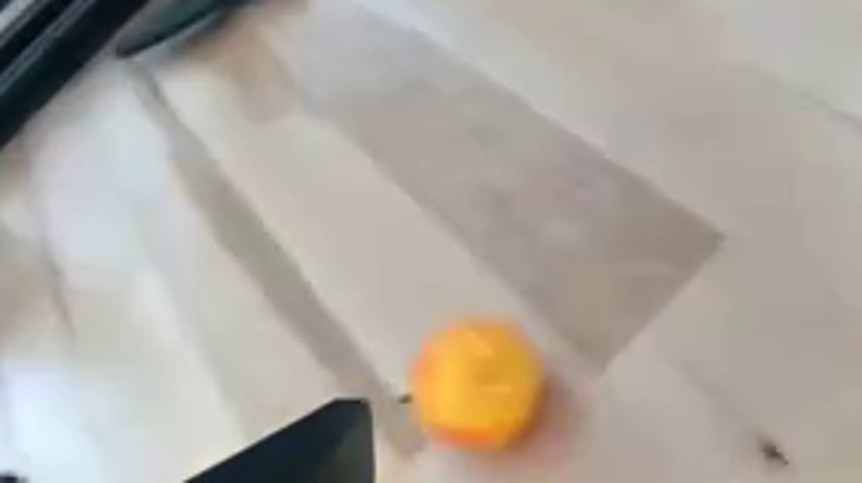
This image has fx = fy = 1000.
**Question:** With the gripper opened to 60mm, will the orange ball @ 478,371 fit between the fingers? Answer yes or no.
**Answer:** yes

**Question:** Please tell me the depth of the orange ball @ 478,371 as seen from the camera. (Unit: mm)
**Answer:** 233

